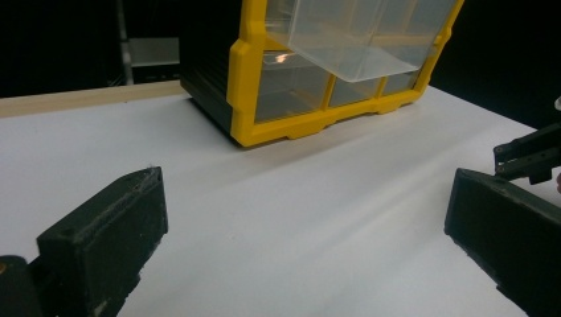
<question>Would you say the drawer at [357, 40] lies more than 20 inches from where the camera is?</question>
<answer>no</answer>
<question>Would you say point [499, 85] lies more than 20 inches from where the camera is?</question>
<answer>yes</answer>
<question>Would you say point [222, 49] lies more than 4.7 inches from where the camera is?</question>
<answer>yes</answer>
